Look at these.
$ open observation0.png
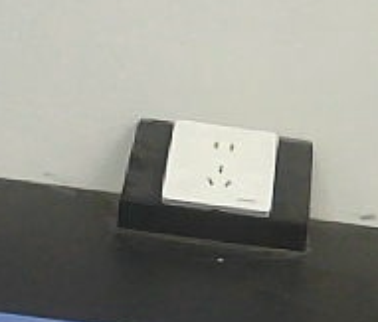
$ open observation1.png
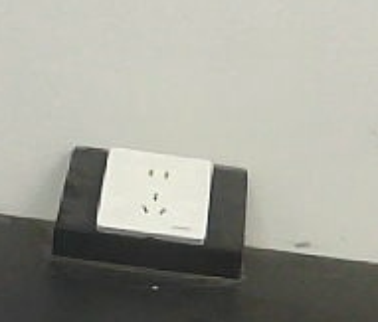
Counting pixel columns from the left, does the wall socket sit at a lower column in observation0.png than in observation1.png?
No.

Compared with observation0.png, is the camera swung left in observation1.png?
No.

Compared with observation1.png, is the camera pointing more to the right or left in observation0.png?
Left.

